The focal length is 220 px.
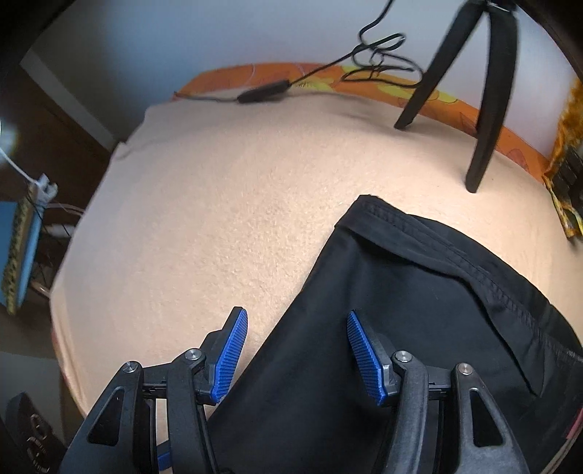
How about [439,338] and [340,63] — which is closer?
[439,338]

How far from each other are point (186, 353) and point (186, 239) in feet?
0.45

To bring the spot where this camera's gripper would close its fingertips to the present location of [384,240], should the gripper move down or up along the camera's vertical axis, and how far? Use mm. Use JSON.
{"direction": "up", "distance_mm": 45}

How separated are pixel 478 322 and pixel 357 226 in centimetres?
11.1

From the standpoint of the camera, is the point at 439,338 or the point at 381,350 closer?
the point at 381,350

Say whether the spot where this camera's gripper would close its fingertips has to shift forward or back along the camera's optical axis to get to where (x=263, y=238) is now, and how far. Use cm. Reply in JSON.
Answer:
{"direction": "forward", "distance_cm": 4.2}

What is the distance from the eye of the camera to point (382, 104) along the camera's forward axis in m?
0.19

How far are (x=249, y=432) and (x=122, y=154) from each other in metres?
0.42

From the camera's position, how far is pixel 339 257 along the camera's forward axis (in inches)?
5.59

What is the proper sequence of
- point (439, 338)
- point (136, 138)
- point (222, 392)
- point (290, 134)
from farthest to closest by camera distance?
point (136, 138) > point (290, 134) > point (439, 338) > point (222, 392)

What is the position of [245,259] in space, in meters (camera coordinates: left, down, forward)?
(0.036, 0.006, 0.169)

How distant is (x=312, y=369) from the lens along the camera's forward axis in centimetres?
11.9

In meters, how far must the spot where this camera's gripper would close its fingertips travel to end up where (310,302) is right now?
0.01

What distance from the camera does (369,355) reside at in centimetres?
8.0

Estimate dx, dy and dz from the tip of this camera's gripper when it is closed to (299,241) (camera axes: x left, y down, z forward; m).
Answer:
(-0.004, -0.044, 0.035)

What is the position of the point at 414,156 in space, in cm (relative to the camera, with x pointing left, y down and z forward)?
(-10.7, -8.4, 16.4)

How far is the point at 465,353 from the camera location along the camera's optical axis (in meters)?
0.10

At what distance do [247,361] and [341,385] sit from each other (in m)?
0.07

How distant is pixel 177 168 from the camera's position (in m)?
0.22

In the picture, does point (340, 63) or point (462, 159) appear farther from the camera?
point (340, 63)

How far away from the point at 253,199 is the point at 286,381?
0.460ft

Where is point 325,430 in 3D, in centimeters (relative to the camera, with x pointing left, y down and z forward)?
(-2.0, 10.7, 10.4)

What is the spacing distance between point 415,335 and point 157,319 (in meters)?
0.20

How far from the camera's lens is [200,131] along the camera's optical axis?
236 mm

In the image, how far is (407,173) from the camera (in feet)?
0.53

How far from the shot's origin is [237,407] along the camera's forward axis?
111mm

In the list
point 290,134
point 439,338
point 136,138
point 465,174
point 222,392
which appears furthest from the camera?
point 136,138
